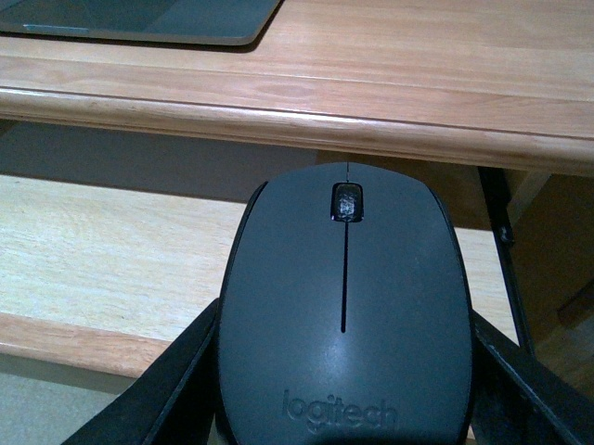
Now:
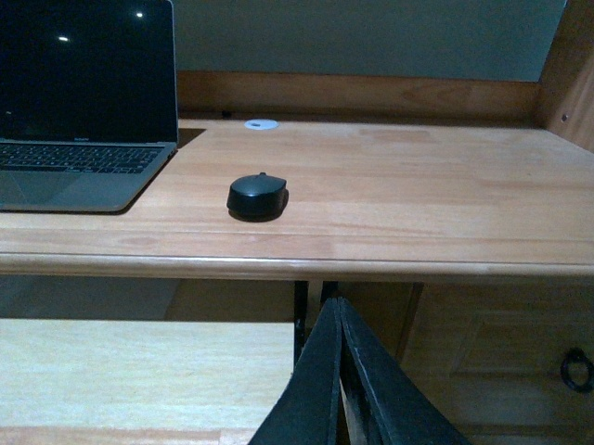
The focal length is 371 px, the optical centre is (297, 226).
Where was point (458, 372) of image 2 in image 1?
out of view
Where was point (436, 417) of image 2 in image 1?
on the gripper
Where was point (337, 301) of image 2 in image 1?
on the gripper
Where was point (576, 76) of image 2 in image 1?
out of view
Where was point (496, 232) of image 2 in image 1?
out of view
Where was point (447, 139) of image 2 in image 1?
out of view
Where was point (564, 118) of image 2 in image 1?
out of view
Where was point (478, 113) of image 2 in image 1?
out of view
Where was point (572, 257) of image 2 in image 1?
out of view
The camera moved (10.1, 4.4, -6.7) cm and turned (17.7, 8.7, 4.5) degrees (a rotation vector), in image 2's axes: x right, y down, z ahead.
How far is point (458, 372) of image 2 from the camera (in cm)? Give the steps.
In image 1: out of view, so can't triangulate
Estimated depth: about 42.1 cm
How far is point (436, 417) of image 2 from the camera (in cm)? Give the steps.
In image 1: it moves with the camera, so can't triangulate
Estimated depth: about 6.2 cm
